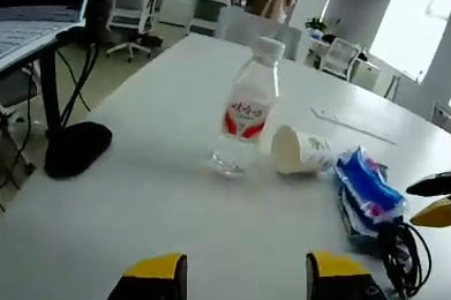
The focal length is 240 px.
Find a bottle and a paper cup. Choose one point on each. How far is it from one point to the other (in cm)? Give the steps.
Bottle: at (254, 94), depth ≈ 25.4 cm
Paper cup: at (298, 151), depth ≈ 31.9 cm
Offset across the image ≈ 8.6 cm
Depth offset = 31.9 - 25.4 = 6.5 cm
Total distance = sqrt(offset across the image^2 + depth offset^2) = sqrt(8.6^2 + 6.5^2) = 10.8 cm
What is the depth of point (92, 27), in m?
2.400
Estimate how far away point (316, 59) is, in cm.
346.1
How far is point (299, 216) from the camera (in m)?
0.294
